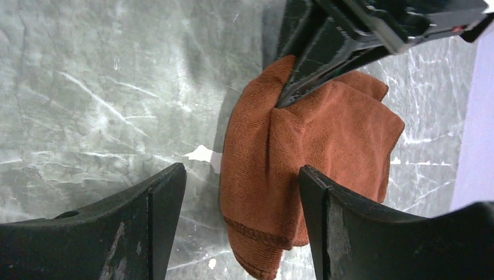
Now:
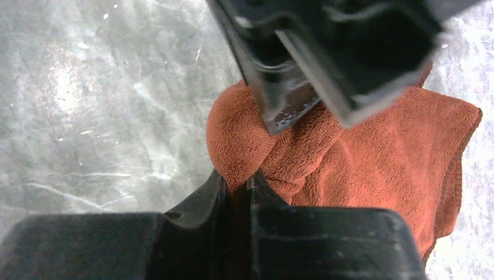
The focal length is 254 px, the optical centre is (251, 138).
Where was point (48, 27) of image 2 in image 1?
out of view
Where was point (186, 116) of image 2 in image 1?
[215, 62]
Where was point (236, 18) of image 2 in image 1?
moved
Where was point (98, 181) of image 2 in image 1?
[128, 92]
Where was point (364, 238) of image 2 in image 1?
on the gripper
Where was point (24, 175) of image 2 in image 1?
[58, 62]
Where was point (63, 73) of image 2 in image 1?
out of view
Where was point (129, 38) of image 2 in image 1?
out of view
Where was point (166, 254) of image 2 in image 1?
on the gripper
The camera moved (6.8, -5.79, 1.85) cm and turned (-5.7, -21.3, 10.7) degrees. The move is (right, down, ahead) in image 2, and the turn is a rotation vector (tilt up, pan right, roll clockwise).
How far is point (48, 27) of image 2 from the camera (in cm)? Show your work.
In image 1: out of view, so can't triangulate
Depth by eye ≈ 12.8 cm
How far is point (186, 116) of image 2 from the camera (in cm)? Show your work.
In image 1: (215, 62)
Lens distortion: small
Corrected for the turn = (215, 62) rotated by (5.7, 21.3, -10.7) degrees = (294, 32)
Disparity in x = 294 − 186 = 108 px
Pixels from centre = 294 − 251 = 43 px
Depth = (focal length × move right − pixels from centre × move ahead) ÷ disparity = (254 × 6.8 − 43 × 1.85) ÷ 108 = (1727.2 − 79.55) ÷ 108 = 1647.65 ÷ 108 = 15.3 cm
